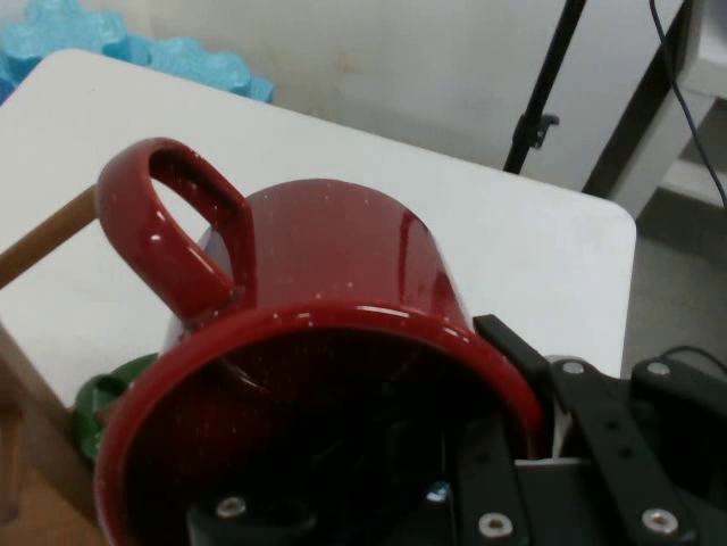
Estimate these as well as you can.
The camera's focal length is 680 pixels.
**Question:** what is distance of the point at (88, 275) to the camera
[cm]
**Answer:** roughly 54.6 cm

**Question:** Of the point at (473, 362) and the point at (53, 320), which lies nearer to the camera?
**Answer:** the point at (473, 362)

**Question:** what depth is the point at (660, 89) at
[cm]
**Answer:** roughly 108.5 cm

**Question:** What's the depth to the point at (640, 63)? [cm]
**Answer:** roughly 99.4 cm

